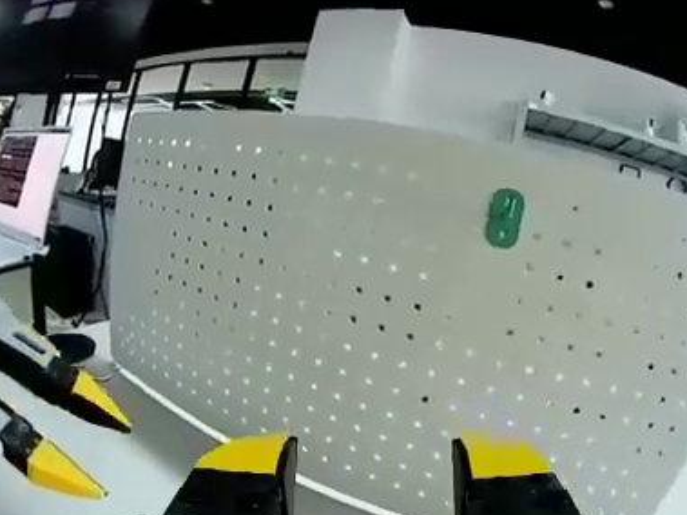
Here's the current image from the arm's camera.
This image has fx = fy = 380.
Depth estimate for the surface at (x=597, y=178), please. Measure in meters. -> approximately 0.237 meters
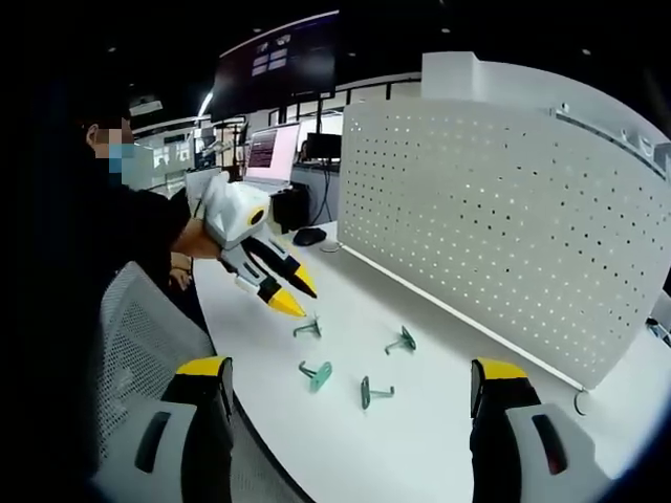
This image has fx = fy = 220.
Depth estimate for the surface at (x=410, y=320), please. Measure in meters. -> approximately 0.364 meters
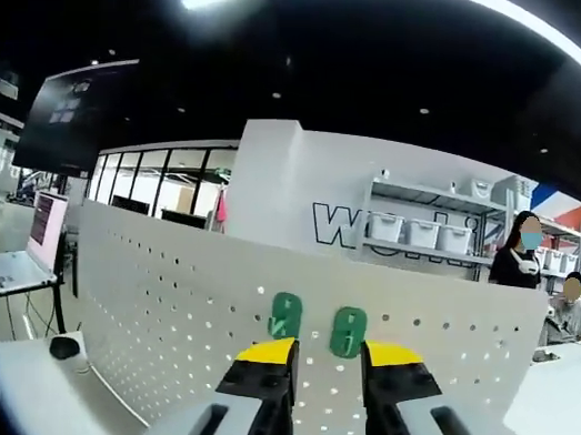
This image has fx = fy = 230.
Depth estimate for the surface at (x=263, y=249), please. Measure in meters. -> approximately 0.193 meters
